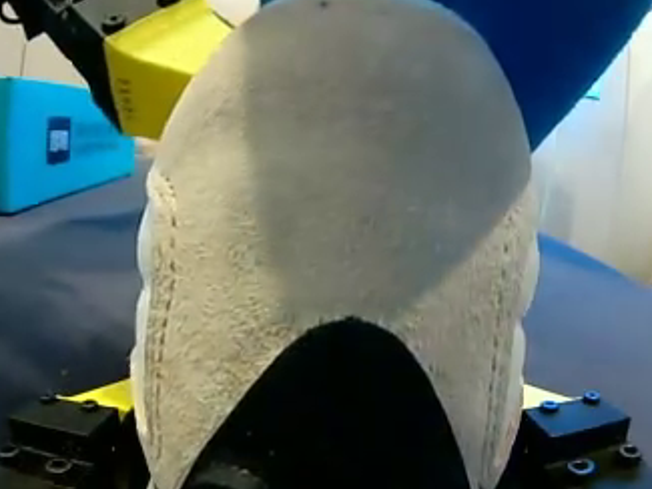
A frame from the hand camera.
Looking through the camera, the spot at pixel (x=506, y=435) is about 6 cm away.
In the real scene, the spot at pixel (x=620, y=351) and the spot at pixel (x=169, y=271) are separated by 26 cm, point to point.
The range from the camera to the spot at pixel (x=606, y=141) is 200 cm.
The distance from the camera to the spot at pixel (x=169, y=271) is 6 cm.
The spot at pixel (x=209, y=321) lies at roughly 6 cm from the camera.
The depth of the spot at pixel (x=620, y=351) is 21 cm.
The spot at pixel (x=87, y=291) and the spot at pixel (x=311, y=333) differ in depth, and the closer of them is the spot at pixel (x=311, y=333).
